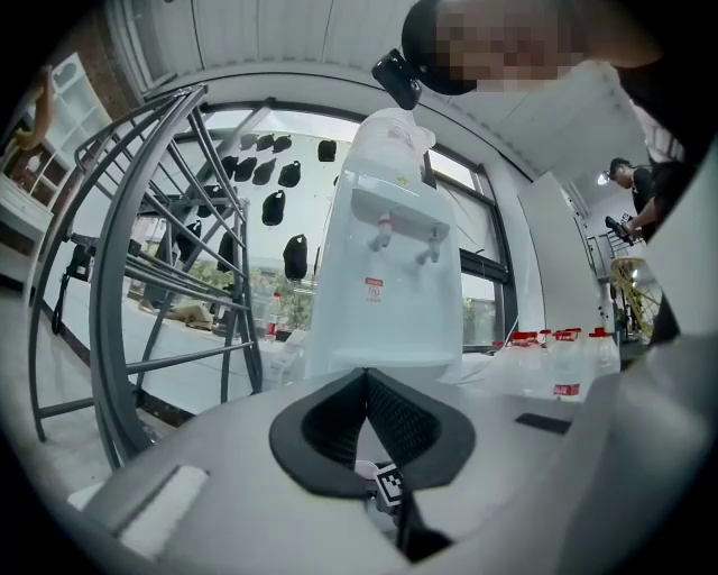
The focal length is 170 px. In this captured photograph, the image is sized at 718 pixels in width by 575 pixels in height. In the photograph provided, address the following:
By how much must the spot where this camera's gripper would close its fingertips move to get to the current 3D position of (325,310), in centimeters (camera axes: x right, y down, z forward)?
(-5.6, -1.8, 12.3)

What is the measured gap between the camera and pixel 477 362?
62.4 centimetres

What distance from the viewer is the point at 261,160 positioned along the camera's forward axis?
3.224ft

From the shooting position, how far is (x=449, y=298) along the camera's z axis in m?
0.337

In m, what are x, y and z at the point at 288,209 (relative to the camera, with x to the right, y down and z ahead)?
(-0.446, -0.476, 0.959)

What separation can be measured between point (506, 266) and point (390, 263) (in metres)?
1.608

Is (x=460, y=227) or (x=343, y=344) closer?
(x=343, y=344)

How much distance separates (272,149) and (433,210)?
1404 millimetres

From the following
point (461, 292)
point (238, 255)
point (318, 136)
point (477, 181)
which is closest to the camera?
point (461, 292)

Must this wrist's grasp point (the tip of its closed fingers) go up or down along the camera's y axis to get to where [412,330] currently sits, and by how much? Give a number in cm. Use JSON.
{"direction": "down", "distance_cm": 3.1}

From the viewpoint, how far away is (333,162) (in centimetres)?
112.5

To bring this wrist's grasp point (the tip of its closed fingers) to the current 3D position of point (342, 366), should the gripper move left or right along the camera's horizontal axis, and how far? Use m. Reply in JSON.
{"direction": "left", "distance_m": 0.034}

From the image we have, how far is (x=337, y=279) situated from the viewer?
246 mm

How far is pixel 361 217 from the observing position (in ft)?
1.046

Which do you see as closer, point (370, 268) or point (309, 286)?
point (370, 268)

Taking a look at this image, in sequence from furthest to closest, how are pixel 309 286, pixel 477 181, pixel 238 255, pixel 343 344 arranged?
pixel 477 181 > pixel 309 286 > pixel 238 255 > pixel 343 344

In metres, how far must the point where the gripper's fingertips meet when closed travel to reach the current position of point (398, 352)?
0.195

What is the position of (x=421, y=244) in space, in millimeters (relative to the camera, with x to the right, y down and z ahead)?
(132, -90, 351)

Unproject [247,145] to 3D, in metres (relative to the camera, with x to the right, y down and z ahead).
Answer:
(-0.905, -1.124, 0.971)

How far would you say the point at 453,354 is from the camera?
0.310m

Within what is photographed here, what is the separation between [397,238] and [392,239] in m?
0.014

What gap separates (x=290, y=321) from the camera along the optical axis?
2.794 ft

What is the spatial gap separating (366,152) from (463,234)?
117.9cm

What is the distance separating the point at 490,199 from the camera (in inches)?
57.69

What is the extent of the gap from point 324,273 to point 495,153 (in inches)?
103.41

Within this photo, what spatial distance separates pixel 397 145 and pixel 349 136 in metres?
1.262

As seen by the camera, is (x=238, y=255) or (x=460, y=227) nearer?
(x=238, y=255)
